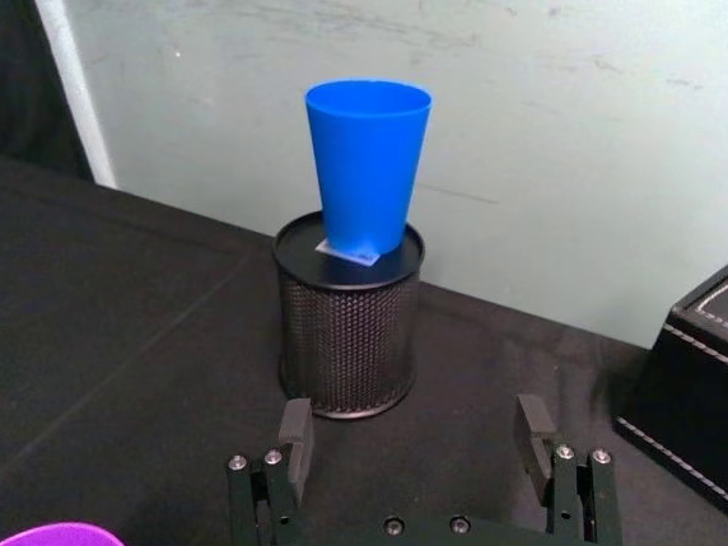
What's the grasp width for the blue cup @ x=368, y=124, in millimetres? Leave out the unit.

49

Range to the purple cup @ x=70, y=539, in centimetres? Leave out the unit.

16.7

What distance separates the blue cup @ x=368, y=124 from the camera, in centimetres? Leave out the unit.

22.1

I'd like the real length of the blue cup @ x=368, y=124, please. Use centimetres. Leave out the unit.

9.5

